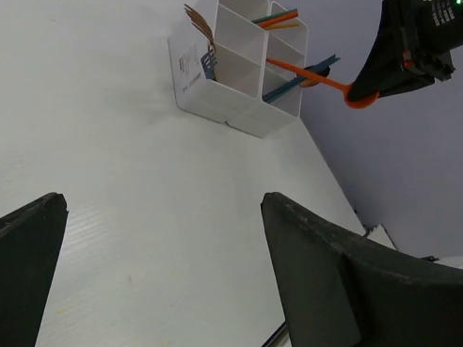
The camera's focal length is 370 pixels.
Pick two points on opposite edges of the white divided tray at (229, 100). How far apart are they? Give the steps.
Real size ≈ 22.4 cm
Opposite edges: (179, 23), (301, 102)
Apparent size = √((301 − 179)² + (102 − 23)²) = 145 px
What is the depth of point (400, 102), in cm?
66.2
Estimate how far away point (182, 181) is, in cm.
45.6
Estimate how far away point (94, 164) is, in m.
0.388
